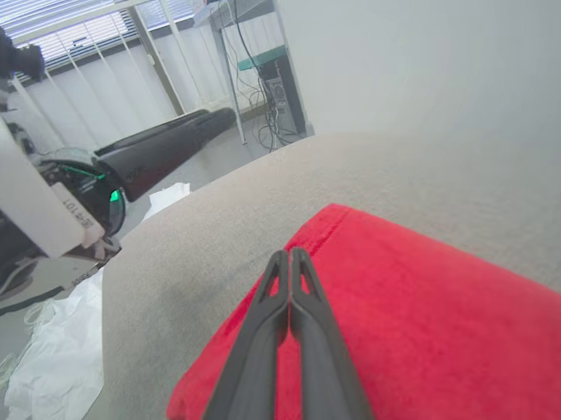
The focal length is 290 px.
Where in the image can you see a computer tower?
[283,99]

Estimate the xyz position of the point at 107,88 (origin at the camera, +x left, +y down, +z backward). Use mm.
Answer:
(1266, -891, -2184)

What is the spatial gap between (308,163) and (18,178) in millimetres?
402

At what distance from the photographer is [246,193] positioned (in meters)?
0.459

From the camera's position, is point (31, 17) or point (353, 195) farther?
point (31, 17)

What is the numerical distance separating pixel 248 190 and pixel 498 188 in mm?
329

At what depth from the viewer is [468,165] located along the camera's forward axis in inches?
12.54

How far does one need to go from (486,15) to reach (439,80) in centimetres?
14.8

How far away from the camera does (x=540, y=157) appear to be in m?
0.296

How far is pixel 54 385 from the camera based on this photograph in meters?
0.522

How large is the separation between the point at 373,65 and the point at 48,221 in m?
0.856

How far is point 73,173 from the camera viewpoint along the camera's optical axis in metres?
0.137

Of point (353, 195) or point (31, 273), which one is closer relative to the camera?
point (31, 273)

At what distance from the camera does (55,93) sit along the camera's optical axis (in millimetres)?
2073

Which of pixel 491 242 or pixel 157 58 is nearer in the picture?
pixel 491 242

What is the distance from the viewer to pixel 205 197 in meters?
0.517

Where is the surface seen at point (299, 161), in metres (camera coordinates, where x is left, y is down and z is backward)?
(-0.033, -0.085, -0.515)

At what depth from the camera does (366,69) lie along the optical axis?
2.711 feet
